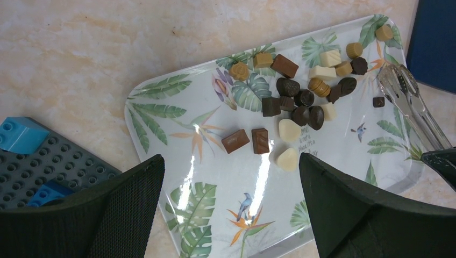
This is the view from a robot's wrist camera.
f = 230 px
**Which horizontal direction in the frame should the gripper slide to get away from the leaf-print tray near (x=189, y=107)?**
Right

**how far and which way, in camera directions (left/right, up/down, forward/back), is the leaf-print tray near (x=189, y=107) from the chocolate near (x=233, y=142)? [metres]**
Left 0.061 m, up 0.048 m, forward 0.001 m

